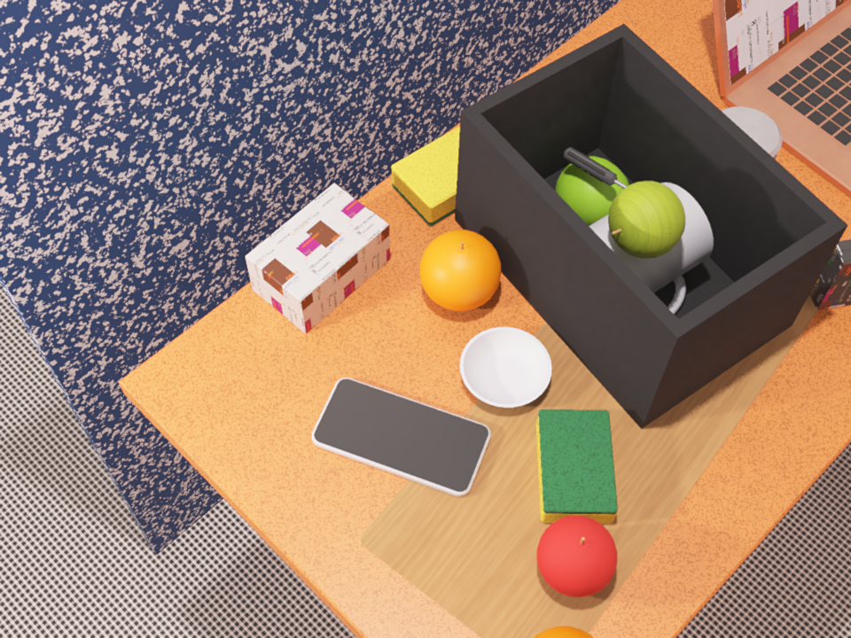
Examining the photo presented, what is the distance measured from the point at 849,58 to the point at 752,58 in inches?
4.97

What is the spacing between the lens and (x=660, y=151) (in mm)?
1142

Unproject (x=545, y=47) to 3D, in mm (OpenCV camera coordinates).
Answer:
(186, -422, 1744)

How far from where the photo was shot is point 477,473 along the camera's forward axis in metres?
1.039

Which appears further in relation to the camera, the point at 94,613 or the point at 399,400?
the point at 94,613

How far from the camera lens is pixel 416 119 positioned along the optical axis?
1.590 metres

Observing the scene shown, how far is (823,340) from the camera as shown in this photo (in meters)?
1.118

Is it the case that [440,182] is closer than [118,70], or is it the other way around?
[118,70]

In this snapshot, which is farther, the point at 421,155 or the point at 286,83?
the point at 286,83

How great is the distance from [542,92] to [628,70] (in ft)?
0.325

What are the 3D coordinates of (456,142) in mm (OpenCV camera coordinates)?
(34, -189, 1201)

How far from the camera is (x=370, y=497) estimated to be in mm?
1026

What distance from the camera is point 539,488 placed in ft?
3.372

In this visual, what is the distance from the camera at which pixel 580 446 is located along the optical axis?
40.26 inches

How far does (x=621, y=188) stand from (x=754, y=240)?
140 millimetres

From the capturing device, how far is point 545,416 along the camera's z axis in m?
1.038

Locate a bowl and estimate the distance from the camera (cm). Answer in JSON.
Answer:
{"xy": [505, 367], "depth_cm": 109.3}

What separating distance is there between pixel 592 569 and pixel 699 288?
34.9 centimetres

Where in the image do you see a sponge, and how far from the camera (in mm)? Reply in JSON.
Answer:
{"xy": [575, 464], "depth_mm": 1013}
